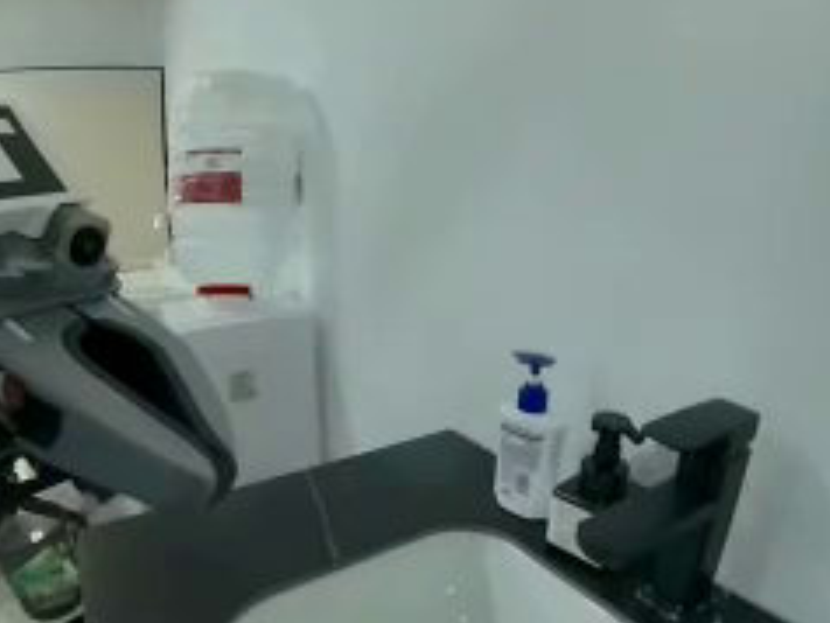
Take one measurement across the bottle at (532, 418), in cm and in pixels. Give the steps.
Actual size ≈ 16.4 cm
Opposite edges: (523, 515), (539, 354)
Size in pixels = √((539 - 523)² + (515 - 354)²) = 162 px
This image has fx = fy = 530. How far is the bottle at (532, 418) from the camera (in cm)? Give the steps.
Distance from the camera = focal length · actual size / size in pixels = 530 · 16.4 / 162 = 53.7 cm
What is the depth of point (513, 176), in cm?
55.6
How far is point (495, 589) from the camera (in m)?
0.503
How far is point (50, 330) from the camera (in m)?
0.167
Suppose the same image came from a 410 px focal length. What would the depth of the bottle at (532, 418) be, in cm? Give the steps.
Distance from the camera = focal length · actual size / size in pixels = 410 · 16.4 / 162 = 41.5 cm
